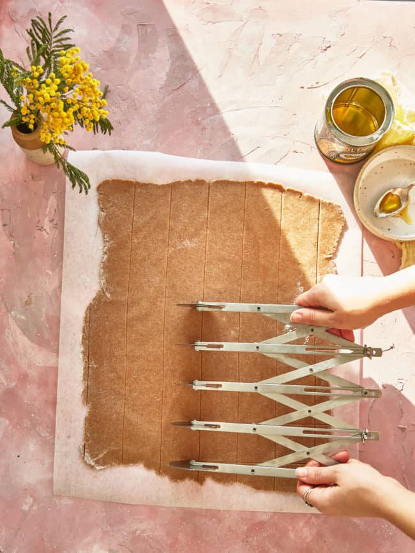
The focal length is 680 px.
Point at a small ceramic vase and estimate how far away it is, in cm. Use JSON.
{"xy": [33, 146], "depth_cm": 79.2}
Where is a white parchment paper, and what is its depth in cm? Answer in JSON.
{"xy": [84, 293], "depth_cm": 84.1}
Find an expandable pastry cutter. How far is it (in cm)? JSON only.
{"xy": [281, 391], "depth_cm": 78.0}
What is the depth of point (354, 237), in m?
0.846
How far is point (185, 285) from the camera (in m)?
0.838
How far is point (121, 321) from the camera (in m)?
0.837
